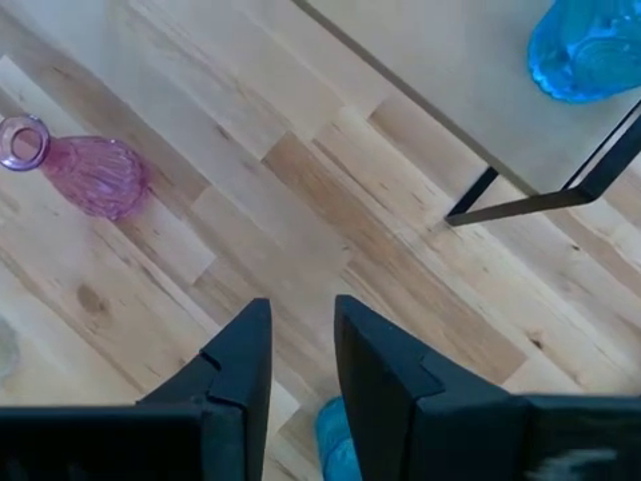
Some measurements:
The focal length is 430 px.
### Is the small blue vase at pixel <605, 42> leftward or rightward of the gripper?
right

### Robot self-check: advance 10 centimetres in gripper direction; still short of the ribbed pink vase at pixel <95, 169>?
yes

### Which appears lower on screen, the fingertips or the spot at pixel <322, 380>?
the spot at pixel <322, 380>

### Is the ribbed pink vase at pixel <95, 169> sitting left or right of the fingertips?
left

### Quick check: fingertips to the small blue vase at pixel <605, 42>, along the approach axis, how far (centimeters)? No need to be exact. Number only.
10

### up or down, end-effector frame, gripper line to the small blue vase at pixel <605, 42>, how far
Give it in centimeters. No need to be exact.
7 up

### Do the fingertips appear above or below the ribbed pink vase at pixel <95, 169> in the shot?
below

